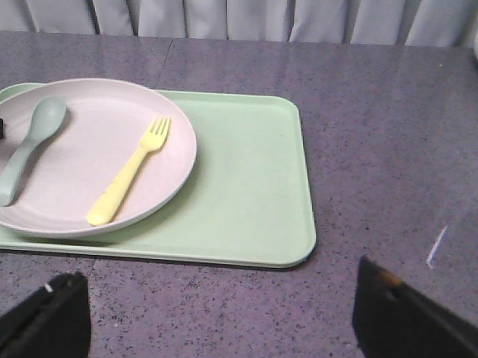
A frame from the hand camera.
[request] Does the TCP fall short of the grey-green spoon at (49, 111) after 17 centimeters along its heading?
[reply] yes
[request] Does the TCP fall short of the light-green tray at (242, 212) after 30 centimeters along its heading?
[reply] no
[request] Does the TCP fall short of the slim pale-yellow plastic fork after 10 centimeters along its heading?
[reply] yes
[request] hmm, the grey-green spoon... left of my hand or right?
[reply] left
[request] Lateral offset, tool tip to the light-green tray?
[reply] right 2.4 centimeters
[request] How far is the slim pale-yellow plastic fork laterally from where the fingertips are?
[reply] left 10.2 centimeters
